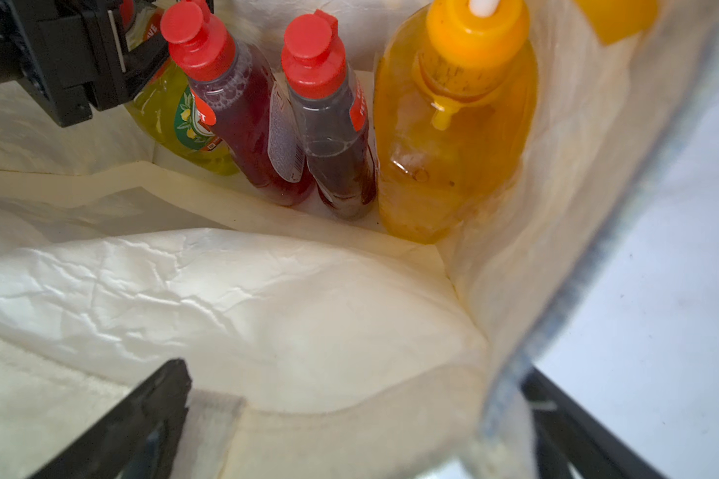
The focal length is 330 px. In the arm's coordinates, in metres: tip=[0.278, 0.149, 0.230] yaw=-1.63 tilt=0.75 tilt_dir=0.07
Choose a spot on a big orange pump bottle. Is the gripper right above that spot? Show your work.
Big orange pump bottle: pixel (450, 126)
Spot straight below the gripper: (375, 324)
Error right in the image ≈ 0.041 m
Error up in the image ≈ 0.089 m
Image right, in the arm's axes = (cos(yaw), sin(yaw)) = (cos(-1.63), sin(-1.63)) = (-0.059, -0.998)
Image up, in the arm's axes = (-sin(yaw), cos(yaw)) = (0.998, -0.059)
Move = error right × image right + error up × image up = 0.041 × (-0.059, -0.998) + 0.089 × (0.998, -0.059) = (0.086, -0.046) m
Target = tip + move = (0.278, 0.149) + (0.086, -0.046) = (0.364, 0.103) m
Length of the move = √(0.086² + (-0.046)²) = 0.098 m
Lined up (within 0.02 m)? 0.098 ≥ 0.02, so no
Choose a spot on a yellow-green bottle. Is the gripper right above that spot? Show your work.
Yellow-green bottle: pixel (180, 121)
Spot straight below the gripper: (375, 324)
Error right in the image ≈ -0.145 m
Error up in the image ≈ 0.144 m
Image right, in the arm's axes = (cos(yaw), sin(yaw)) = (cos(-1.63), sin(-1.63)) = (-0.059, -0.998)
Image up, in the arm's axes = (-sin(yaw), cos(yaw)) = (0.998, -0.059)
Move = error right × image right + error up × image up = -0.145 × (-0.059, -0.998) + 0.144 × (0.998, -0.059) = (0.152, 0.136) m
Target = tip + move = (0.278, 0.149) + (0.152, 0.136) = (0.430, 0.285) m
Length of the move = √(0.152² + 0.136²) = 0.204 m
Lined up (within 0.02 m)? 0.204 ≥ 0.02, so no
